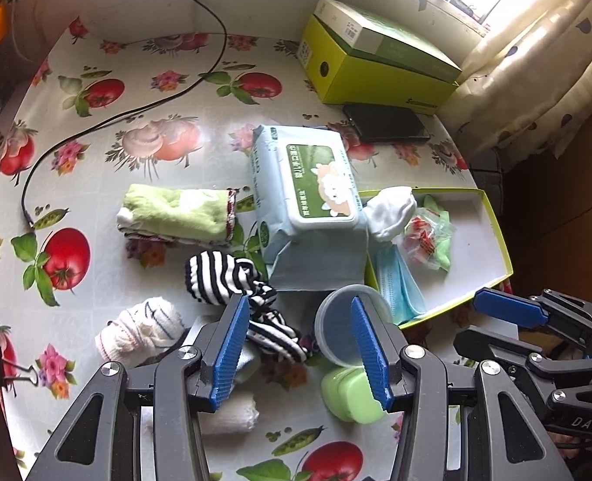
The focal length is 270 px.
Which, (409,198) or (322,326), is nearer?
(322,326)

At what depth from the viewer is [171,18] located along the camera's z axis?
307 millimetres

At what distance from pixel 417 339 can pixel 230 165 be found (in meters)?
0.301

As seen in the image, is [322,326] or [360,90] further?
[360,90]

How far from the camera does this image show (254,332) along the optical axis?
0.621ft

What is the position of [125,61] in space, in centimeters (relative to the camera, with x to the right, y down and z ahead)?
(-29.1, -29.9, 30.8)

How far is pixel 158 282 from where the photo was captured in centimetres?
23.0

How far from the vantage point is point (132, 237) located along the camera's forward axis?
8.83 inches

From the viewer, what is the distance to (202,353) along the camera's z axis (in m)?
0.079

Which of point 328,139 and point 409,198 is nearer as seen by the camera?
point 409,198

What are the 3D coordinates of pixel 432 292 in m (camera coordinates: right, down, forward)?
(0.174, 0.068, 0.306)

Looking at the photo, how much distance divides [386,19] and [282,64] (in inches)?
8.36

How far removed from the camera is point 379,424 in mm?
235

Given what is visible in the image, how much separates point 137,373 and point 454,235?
40.9 cm

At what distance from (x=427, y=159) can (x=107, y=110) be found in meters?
0.511

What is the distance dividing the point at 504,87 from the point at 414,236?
1.374 ft

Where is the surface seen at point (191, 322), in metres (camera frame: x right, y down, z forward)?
(-0.097, 0.076, 0.227)

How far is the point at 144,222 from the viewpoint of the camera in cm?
20.9

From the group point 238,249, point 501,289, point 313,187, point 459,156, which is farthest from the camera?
point 459,156

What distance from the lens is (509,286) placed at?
35.5cm

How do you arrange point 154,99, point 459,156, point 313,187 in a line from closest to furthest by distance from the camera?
point 313,187 → point 154,99 → point 459,156

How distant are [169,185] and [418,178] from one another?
13.81 inches

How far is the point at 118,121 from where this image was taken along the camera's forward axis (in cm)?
27.2
